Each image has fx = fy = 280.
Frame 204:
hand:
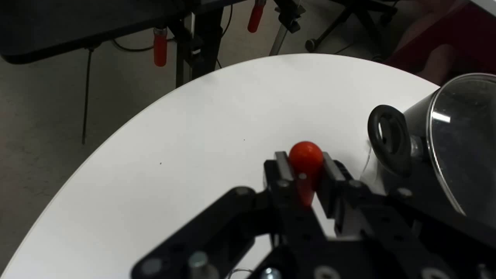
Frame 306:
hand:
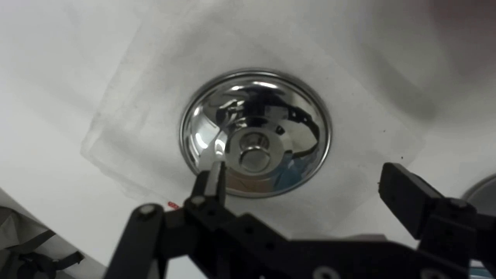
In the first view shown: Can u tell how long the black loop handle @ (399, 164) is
79 millimeters.
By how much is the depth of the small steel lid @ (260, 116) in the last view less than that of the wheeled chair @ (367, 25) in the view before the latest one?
1426 millimeters.
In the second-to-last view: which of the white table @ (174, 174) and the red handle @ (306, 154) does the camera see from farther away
The white table.
